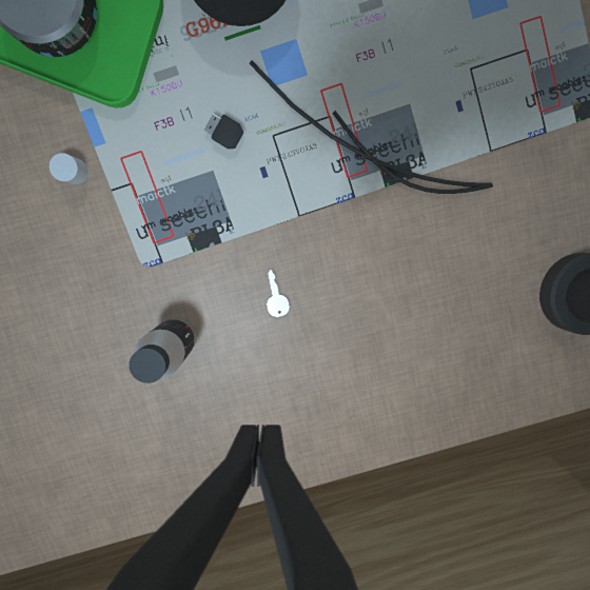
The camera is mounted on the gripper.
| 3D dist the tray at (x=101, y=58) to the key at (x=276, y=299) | 11.5 in. |
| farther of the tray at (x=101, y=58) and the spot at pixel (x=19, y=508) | The spot at pixel (x=19, y=508). |
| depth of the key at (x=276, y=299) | 16.7 in. |
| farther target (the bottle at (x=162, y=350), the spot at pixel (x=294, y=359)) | The spot at pixel (x=294, y=359). |
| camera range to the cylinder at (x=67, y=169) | 14.8 in. |
